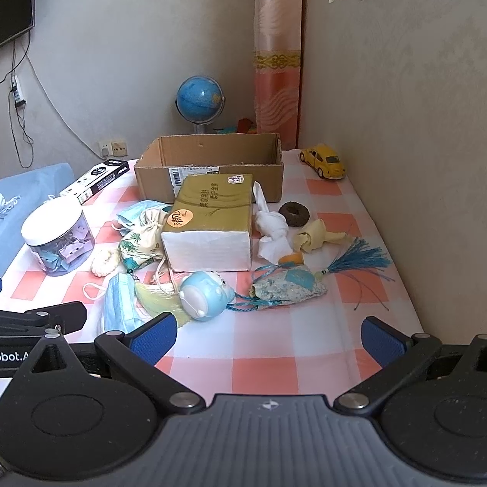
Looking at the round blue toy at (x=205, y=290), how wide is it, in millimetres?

46

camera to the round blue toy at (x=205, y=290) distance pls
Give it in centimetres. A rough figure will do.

25

